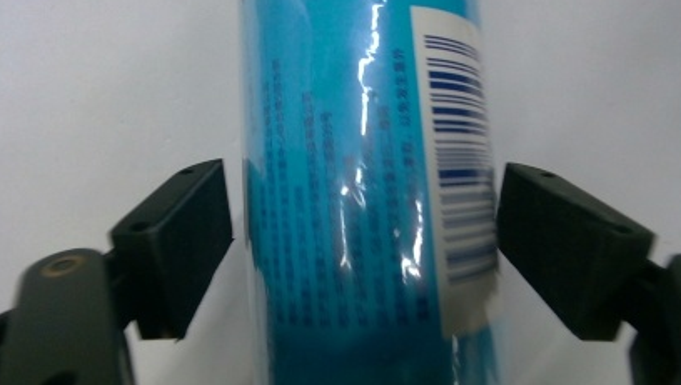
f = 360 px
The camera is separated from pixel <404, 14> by 8.4 centimeters.
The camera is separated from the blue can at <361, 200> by 7.9 centimeters.
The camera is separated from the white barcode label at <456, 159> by 8.6 centimeters.
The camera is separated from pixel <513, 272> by 11.6 centimeters.
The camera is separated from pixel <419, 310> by 7.9 centimeters.
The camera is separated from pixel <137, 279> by 7.0 centimeters.
